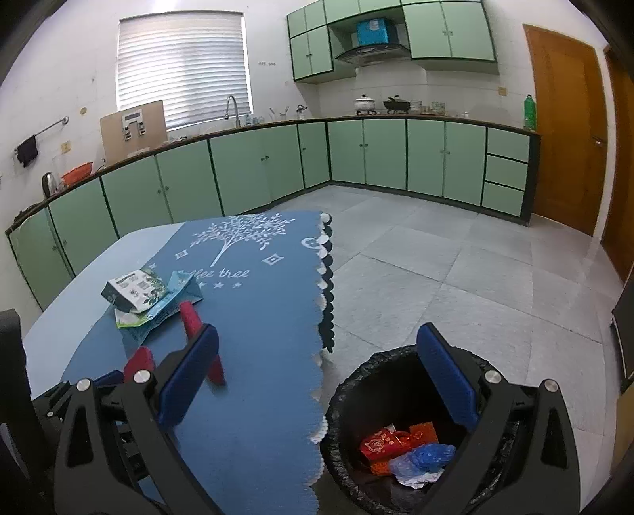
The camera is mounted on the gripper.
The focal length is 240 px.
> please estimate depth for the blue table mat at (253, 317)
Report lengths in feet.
0.8 feet
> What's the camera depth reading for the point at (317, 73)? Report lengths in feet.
7.1 feet
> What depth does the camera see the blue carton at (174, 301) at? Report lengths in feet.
0.8 feet
